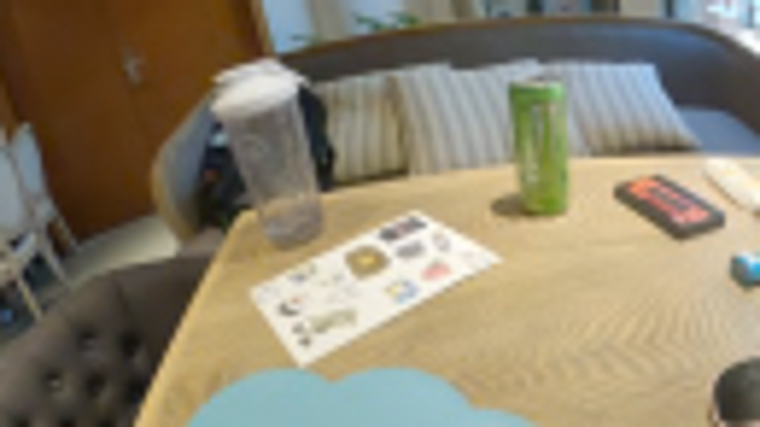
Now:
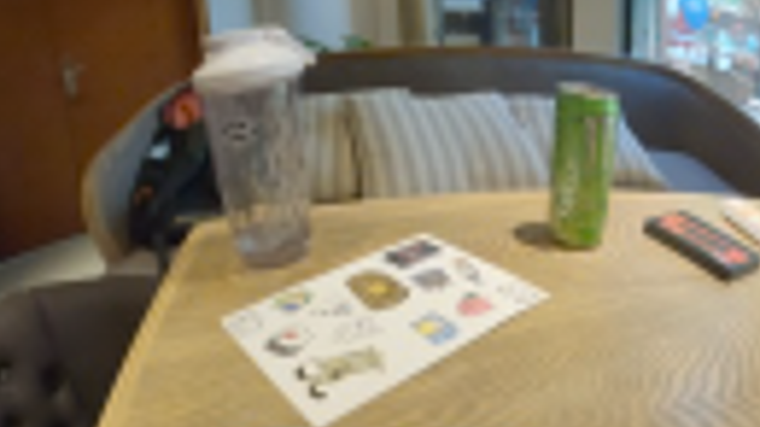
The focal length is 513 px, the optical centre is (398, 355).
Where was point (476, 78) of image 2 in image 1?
[513, 49]
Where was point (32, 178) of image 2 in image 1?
[105, 164]
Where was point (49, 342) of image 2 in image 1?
[126, 314]
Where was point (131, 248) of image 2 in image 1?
[201, 226]
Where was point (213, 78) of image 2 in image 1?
[226, 108]
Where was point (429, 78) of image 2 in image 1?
[468, 51]
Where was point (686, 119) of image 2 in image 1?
[722, 77]
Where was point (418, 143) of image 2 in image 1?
[455, 116]
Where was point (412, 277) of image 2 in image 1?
[395, 250]
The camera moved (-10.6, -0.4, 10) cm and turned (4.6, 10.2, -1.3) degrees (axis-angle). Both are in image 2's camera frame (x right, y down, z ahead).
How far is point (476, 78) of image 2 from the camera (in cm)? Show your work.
Same point in image 1: (513, 49)
Lens distortion: too large to triangulate
Depth by eye: about 130.2 cm
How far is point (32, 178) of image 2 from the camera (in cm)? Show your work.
Same point in image 1: (105, 164)
Lens distortion: too large to triangulate
Depth by eye: about 227.8 cm
